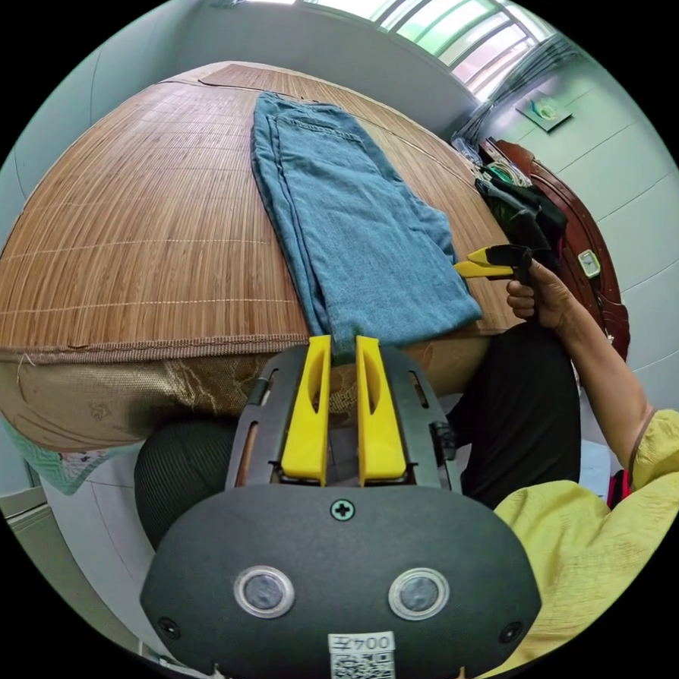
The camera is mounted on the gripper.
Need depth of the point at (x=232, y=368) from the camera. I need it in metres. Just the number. 0.143
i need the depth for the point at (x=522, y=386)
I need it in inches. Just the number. 9.3
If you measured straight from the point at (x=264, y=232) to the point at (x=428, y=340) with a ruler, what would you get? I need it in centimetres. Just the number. 20.9
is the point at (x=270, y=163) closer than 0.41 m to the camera Yes
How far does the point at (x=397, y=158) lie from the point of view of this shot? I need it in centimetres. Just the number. 40.8
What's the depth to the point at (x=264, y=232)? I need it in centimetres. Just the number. 18.2
